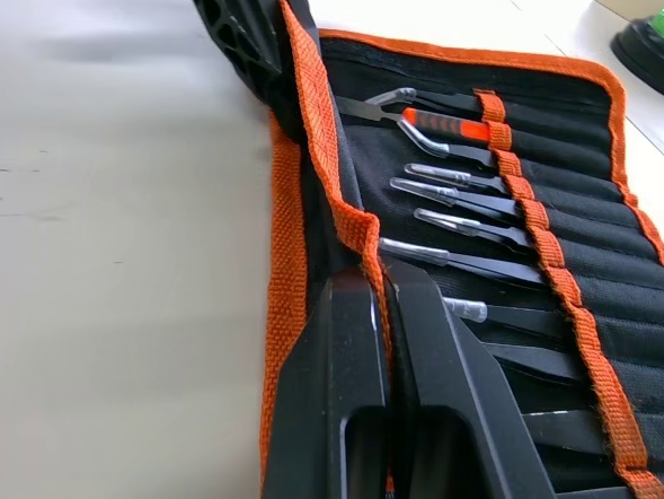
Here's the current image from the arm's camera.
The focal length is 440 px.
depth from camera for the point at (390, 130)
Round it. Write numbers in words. Eighteen centimetres
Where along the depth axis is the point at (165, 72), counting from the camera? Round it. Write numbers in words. Sixteen centimetres
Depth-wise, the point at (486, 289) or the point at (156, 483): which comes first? The point at (156, 483)
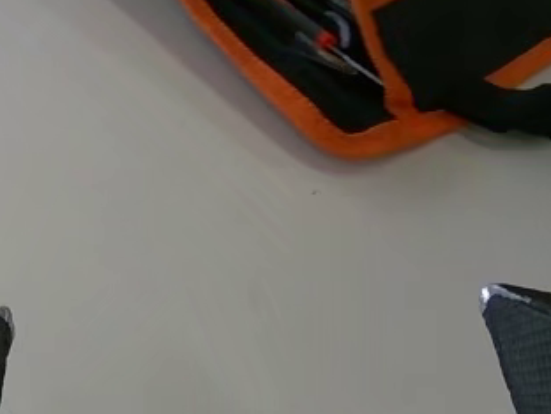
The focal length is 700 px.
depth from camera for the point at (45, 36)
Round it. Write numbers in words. Twenty-five centimetres
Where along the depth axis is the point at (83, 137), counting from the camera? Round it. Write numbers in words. Twenty-two centimetres
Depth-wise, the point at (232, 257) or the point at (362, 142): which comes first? The point at (232, 257)
